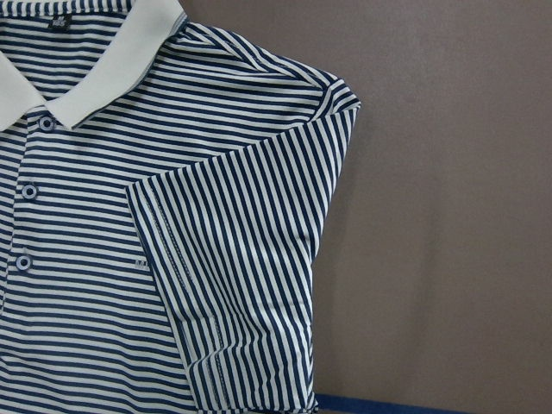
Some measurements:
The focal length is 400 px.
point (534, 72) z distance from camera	10.5 inches
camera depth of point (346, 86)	10.5 inches
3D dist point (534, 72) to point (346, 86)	5.0 inches
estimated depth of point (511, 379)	9.9 inches
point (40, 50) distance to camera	11.6 inches
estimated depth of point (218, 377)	9.9 inches
